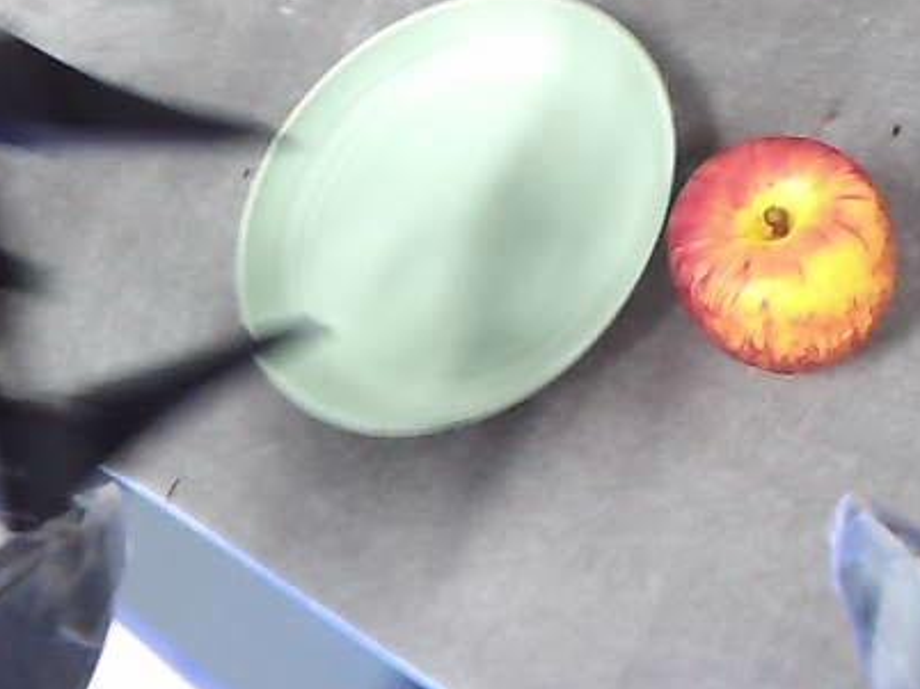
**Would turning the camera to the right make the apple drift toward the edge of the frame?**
no

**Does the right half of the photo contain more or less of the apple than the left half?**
more

